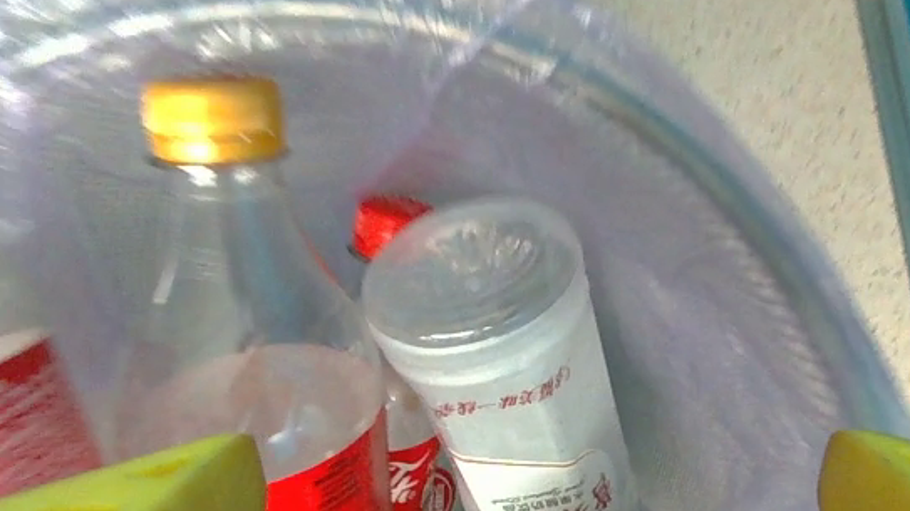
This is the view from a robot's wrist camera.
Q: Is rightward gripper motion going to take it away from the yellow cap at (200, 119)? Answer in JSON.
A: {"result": true}
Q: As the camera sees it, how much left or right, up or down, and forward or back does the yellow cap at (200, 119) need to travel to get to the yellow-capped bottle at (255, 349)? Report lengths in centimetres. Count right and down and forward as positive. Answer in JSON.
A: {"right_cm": 0.6, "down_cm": 5.5, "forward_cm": 1.5}
